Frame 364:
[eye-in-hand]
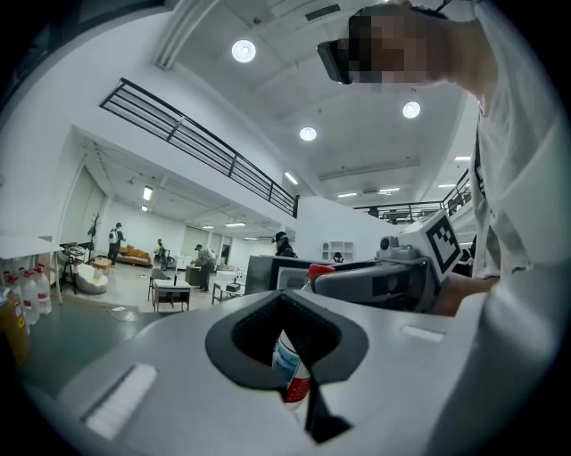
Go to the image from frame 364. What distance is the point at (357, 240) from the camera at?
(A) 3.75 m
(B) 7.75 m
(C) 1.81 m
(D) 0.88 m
(A)
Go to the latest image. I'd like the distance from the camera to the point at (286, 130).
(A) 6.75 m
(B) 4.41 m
(B)
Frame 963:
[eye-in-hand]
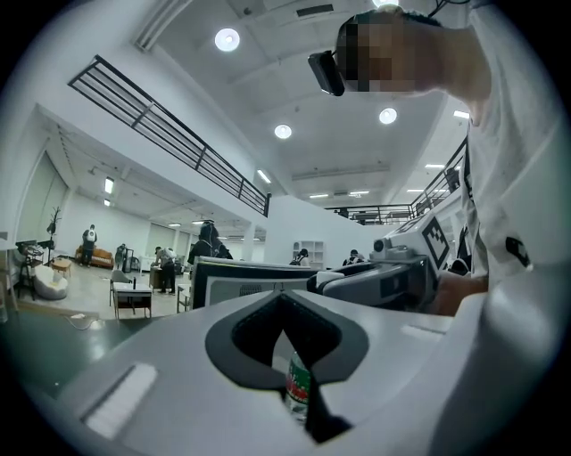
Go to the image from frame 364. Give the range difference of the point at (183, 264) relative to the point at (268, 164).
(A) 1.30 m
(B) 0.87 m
(B)
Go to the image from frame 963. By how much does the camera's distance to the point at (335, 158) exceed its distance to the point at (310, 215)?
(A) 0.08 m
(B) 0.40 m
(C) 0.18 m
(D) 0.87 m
(D)
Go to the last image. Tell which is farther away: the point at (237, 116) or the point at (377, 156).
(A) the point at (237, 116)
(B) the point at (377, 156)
(B)
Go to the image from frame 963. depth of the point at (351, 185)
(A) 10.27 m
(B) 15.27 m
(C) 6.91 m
(C)
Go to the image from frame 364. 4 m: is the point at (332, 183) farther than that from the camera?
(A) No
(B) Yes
(B)
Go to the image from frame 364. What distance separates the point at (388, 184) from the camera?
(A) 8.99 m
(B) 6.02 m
(B)
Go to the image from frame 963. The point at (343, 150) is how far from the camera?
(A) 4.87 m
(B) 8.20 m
(A)
